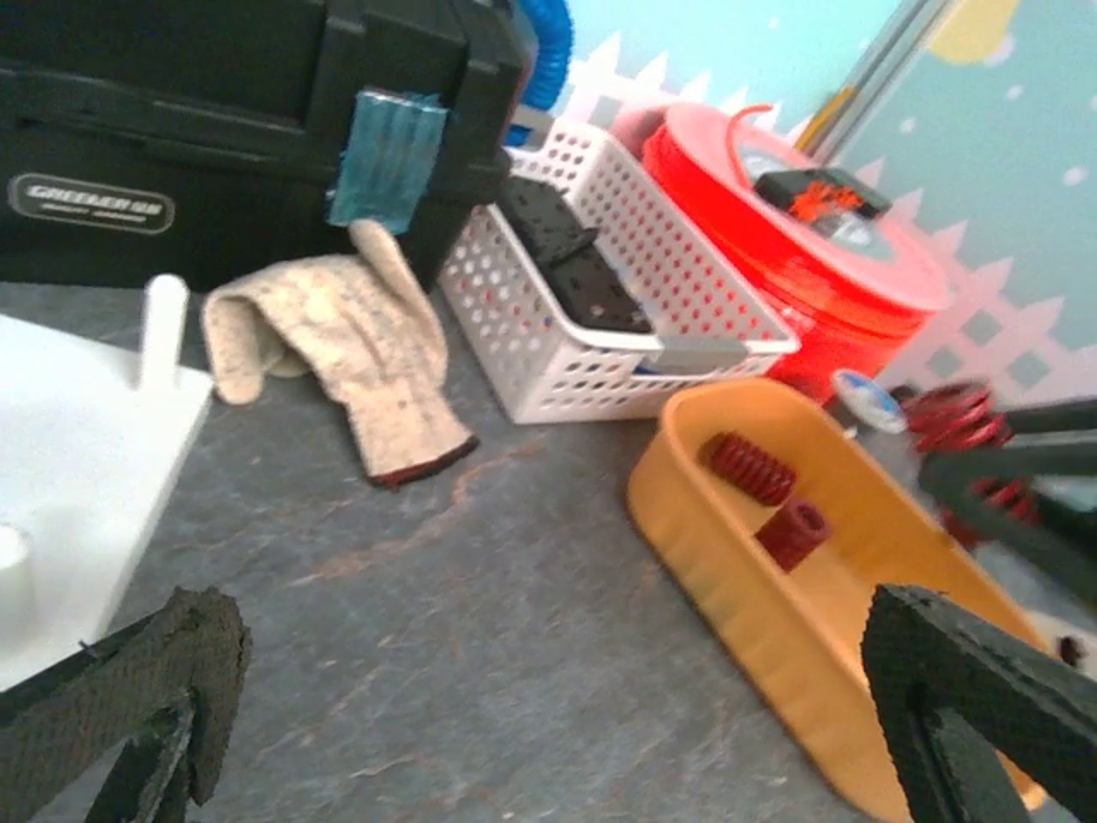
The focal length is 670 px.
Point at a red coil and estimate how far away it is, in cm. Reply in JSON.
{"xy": [732, 458], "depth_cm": 44.4}
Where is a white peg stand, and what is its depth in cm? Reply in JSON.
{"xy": [100, 420], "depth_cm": 27.5}
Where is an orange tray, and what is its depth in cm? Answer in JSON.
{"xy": [791, 626], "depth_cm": 31.3}
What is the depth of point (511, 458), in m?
0.388
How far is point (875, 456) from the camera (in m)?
0.583
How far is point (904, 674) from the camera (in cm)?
7.6
